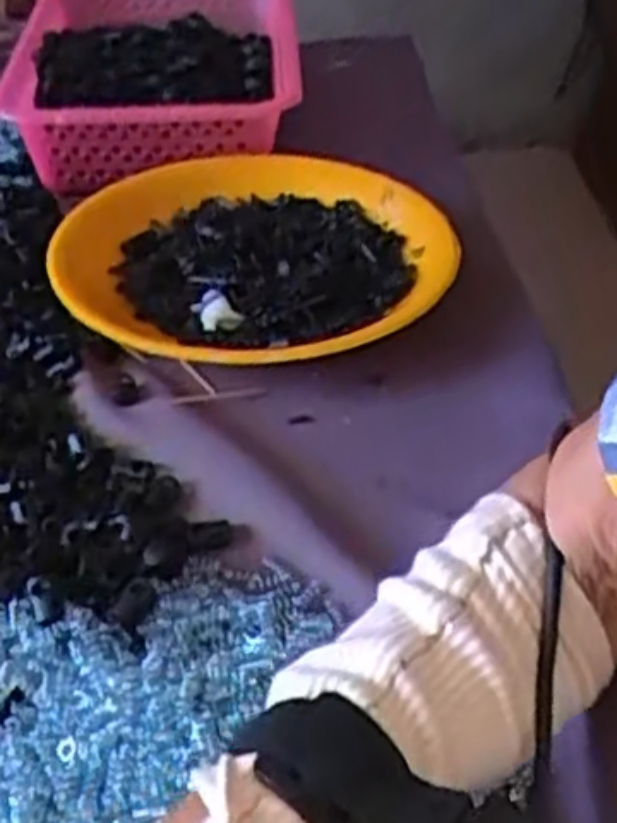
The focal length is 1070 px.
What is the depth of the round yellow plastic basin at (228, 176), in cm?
67.2
